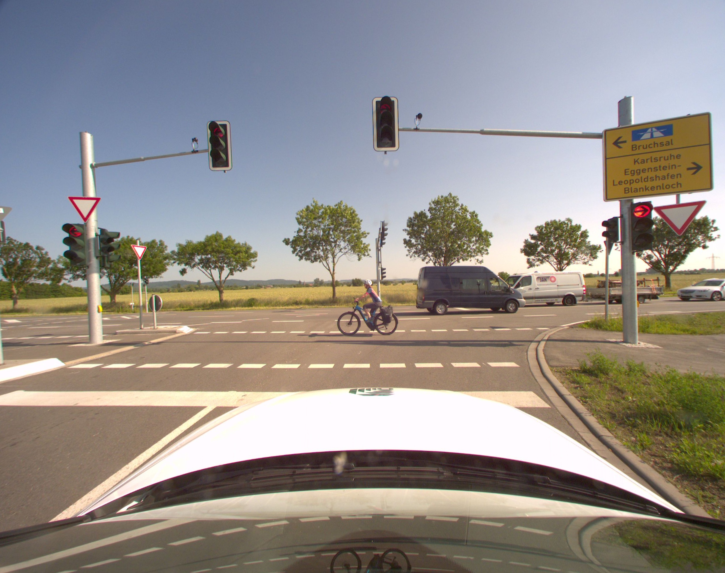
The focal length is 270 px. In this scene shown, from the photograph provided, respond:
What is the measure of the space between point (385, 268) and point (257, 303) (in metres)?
18.0

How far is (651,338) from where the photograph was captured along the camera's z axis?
23.9 feet

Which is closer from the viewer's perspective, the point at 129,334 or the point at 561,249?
the point at 129,334

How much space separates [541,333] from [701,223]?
4171 cm

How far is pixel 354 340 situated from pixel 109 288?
42.4 meters

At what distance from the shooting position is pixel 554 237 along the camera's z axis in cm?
3648

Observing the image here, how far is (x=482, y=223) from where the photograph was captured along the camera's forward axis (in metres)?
31.7

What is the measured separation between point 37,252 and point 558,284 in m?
60.1

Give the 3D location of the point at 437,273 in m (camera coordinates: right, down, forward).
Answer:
(3.71, -0.59, 14.37)

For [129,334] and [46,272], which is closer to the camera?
[129,334]

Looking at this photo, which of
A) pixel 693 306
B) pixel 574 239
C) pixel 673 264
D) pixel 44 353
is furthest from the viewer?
pixel 673 264

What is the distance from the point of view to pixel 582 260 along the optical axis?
31.7 metres

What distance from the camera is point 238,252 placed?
34152 millimetres

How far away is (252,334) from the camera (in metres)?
9.01

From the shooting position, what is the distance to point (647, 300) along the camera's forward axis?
63.6 ft

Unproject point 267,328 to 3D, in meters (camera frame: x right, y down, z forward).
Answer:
(-3.84, 1.65, 10.44)

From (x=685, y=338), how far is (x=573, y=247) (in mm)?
31266

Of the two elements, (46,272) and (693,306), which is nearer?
(693,306)

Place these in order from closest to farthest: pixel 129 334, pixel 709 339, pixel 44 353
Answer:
pixel 44 353, pixel 709 339, pixel 129 334

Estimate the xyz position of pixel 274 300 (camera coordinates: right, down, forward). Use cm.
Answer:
(-1198, 201, 3489)

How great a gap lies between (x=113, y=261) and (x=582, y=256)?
41.6m

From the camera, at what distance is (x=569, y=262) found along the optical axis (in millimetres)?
33120

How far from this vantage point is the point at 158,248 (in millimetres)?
37286
